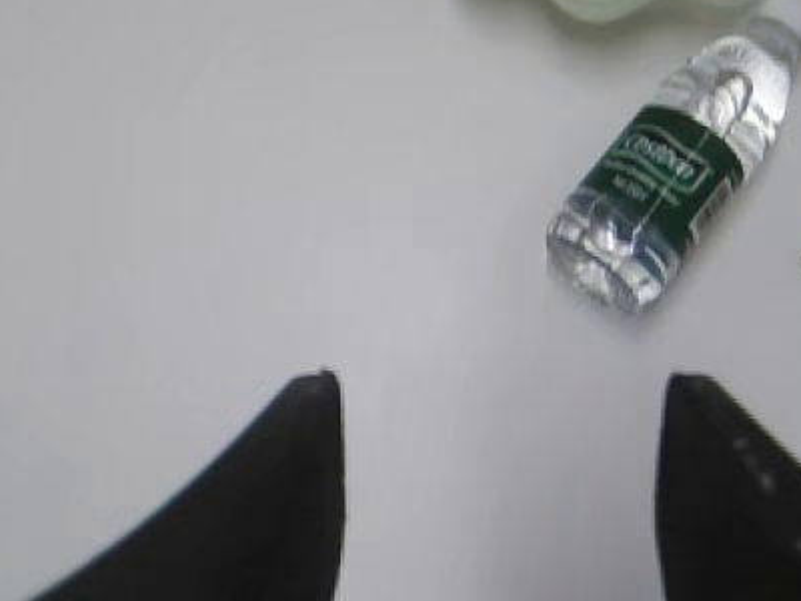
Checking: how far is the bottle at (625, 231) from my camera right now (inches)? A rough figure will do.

17

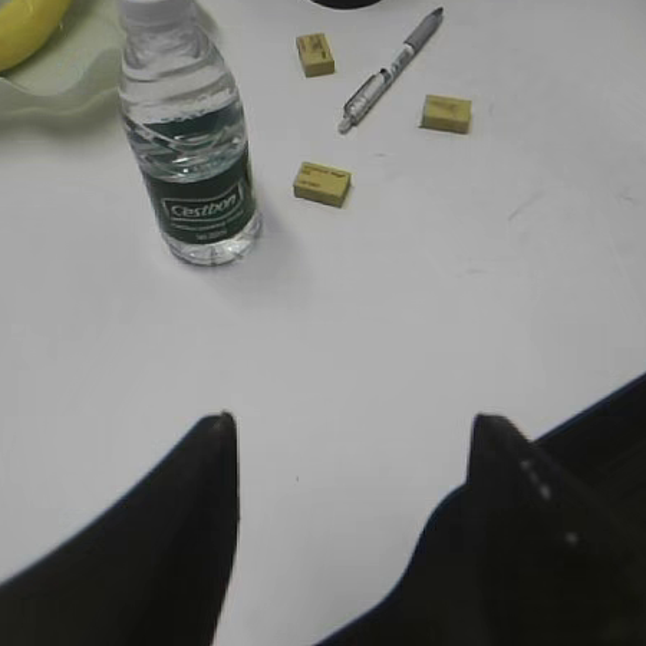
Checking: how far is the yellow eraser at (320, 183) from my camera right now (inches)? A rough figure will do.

17

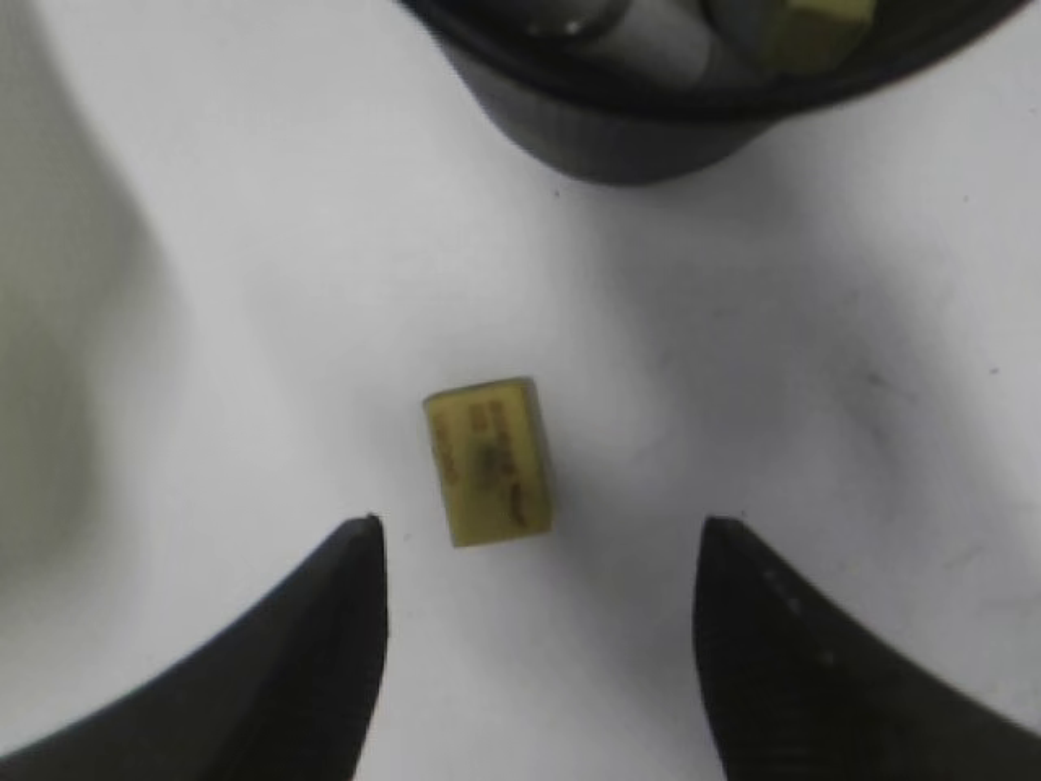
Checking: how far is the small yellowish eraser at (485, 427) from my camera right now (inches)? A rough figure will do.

7

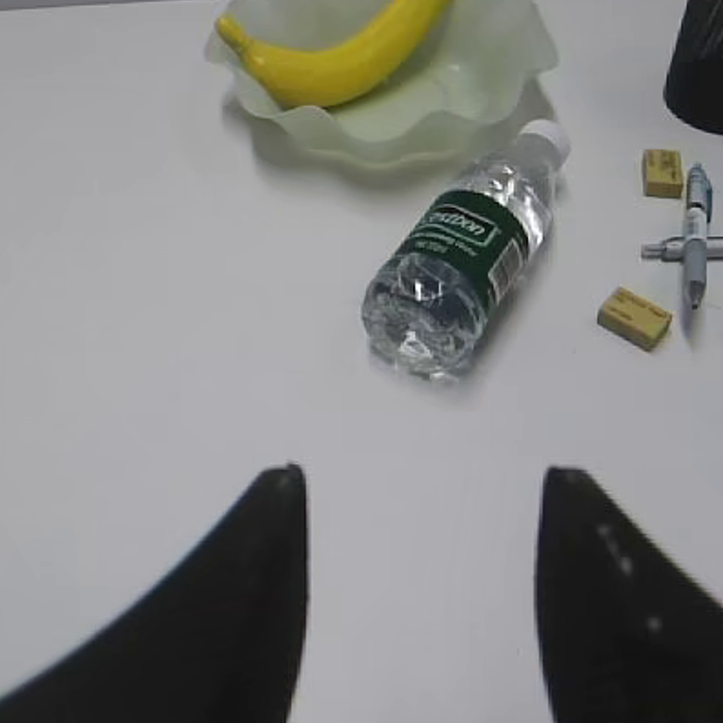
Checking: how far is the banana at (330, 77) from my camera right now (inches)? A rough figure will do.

23

